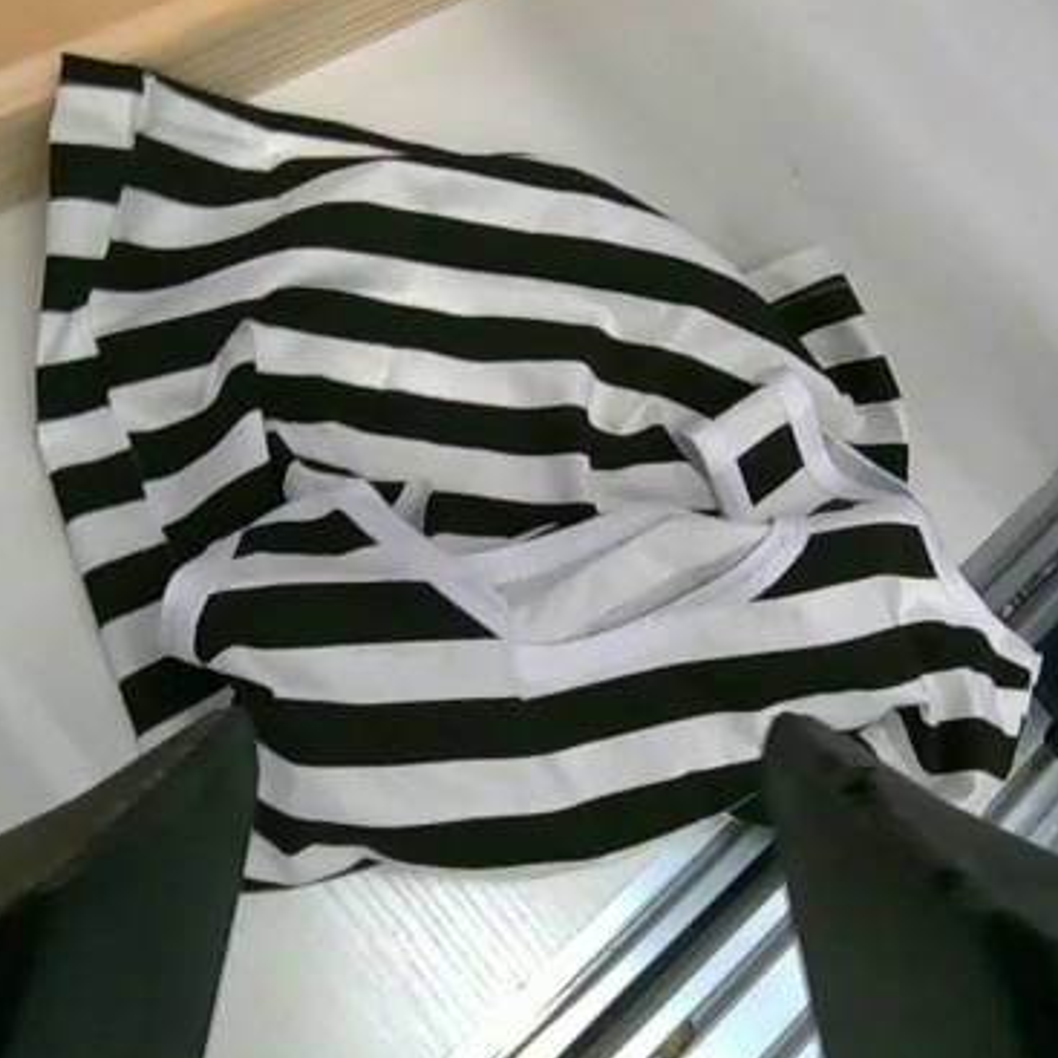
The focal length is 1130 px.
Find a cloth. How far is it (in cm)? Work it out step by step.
Pixel: (436, 459)
Edges: (52, 480), (900, 415)
Span in pixels = √((900 - 52)² + (480 - 415)²) = 850 px
Actual span ≈ 33.8 cm
Depth = focal length × actual span / span in pixels = 1130 × 33.8 / 850 = 44.9 cm
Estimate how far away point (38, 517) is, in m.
0.392
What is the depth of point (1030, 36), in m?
0.603
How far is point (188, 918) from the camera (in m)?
0.120
